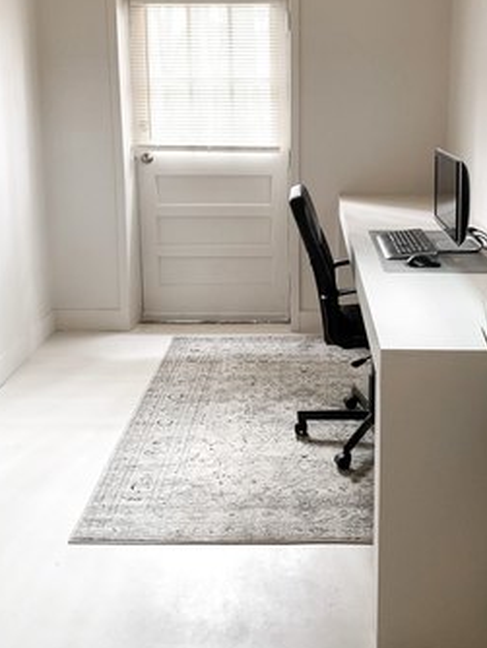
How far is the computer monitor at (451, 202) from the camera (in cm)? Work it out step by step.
Opposite edges: (451, 154), (451, 239)
Physical span ≈ 31.5 cm
Span in the image = 239 - 154 = 85 px
Focal length ≈ 790 px
Depth = focal length · physical span / span in the image = 790 · 31.5 / 85 = 292.8 cm
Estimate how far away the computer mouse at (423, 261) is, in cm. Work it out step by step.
Opposite edges: (406, 261), (440, 261)
Physical span ≈ 11.3 cm
Span in the image = 440 - 406 = 34 px
Depth = focal length · physical span / span in the image = 790 · 11.3 / 34 = 262.6 cm
